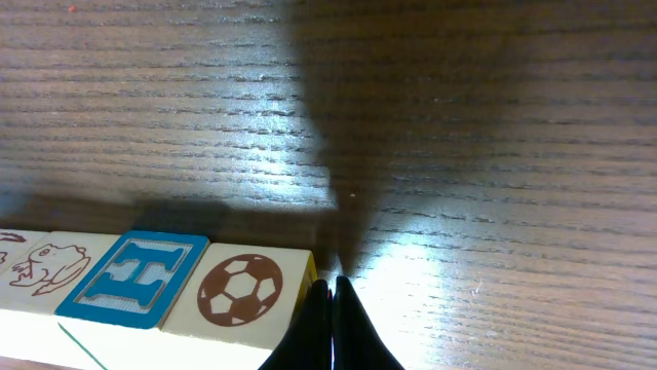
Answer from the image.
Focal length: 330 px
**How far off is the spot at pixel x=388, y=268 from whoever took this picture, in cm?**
roughly 9 cm

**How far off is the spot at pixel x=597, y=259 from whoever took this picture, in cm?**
roughly 8 cm

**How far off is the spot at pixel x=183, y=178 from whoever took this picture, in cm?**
roughly 9 cm

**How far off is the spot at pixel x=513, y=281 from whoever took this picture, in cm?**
roughly 9 cm

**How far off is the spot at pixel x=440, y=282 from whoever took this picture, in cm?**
roughly 9 cm

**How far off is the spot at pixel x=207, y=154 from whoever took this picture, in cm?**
roughly 8 cm

